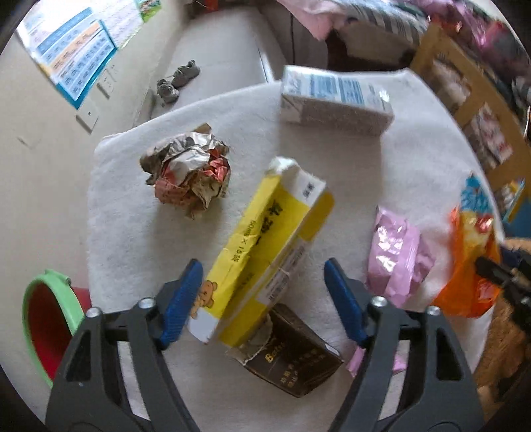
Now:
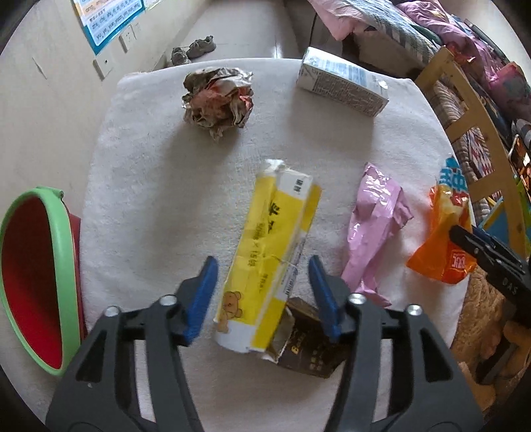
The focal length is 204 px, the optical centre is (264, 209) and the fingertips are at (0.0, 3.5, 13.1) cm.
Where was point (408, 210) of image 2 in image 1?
[429, 257]
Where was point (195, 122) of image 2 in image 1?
[169, 204]
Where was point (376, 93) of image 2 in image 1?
[378, 110]
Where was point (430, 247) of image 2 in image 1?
[455, 285]
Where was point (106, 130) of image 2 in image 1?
[92, 212]
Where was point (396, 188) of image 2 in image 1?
[415, 240]
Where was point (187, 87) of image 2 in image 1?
[146, 170]
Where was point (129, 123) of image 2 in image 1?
[112, 203]
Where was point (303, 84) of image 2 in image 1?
[288, 117]
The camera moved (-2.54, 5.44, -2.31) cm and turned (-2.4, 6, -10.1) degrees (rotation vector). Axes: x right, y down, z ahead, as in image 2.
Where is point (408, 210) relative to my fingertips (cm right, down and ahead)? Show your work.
In image 1: (429, 257)
Lens distortion: too large to triangulate
Depth by eye ≈ 16.0 cm
Right of the camera ≈ 13.8 cm
Down from the camera ≈ 0.1 cm
Offset = (right, down, depth) - fingertips = (13.8, 0.1, 16.0) - (0.0, 3.5, 13.1) = (13.8, -3.4, 2.9) cm
Between the fingers? no
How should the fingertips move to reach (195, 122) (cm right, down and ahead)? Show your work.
In image 1: (169, 204)
Lens distortion: too large to triangulate
Depth by eye ≈ 16.1 cm
Right of the camera ≈ -6.1 cm
Down from the camera ≈ -7.7 cm
Offset = (right, down, depth) - fingertips = (-6.1, -7.7, 16.1) - (0.0, 3.5, 13.1) = (-6.1, -11.2, 3.0) cm
Between the fingers? no
